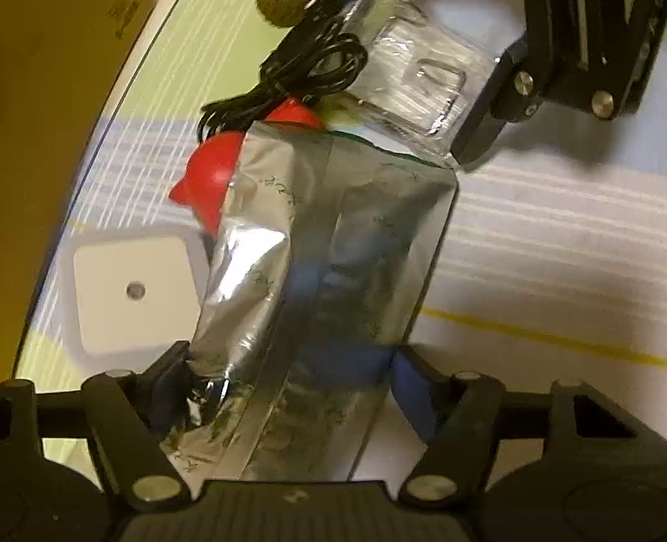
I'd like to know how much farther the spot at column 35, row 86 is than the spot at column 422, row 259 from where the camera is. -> 2.0 inches
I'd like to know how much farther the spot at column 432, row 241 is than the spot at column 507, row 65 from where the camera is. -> 1.6 inches
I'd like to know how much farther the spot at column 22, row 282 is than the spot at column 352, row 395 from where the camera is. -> 3.5 inches
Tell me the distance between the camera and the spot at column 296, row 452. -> 5.1 inches
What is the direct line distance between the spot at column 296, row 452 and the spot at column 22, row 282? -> 7.9 inches
